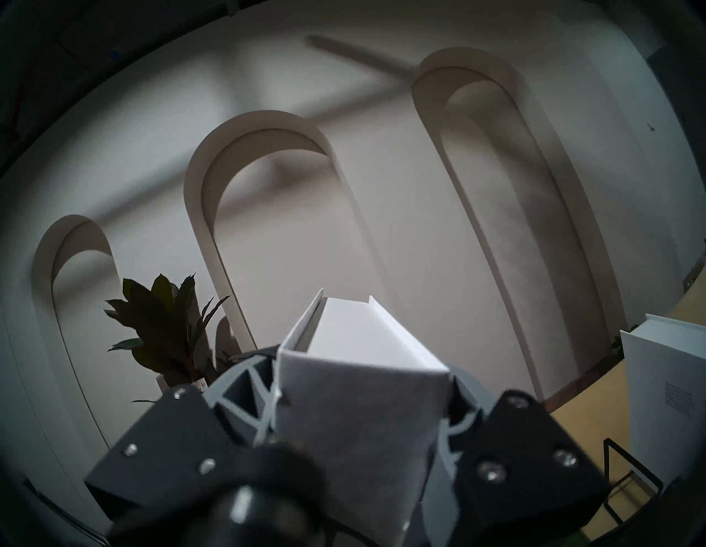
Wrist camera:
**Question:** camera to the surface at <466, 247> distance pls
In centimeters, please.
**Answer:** approximately 131.3 cm

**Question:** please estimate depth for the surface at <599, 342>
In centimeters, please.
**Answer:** approximately 150.2 cm

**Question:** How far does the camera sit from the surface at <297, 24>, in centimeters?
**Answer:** approximately 133.9 cm

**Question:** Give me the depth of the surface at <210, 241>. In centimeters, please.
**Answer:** approximately 140.3 cm

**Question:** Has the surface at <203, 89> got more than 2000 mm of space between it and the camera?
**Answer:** no

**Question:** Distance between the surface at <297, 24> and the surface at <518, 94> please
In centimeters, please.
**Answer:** approximately 141.5 cm

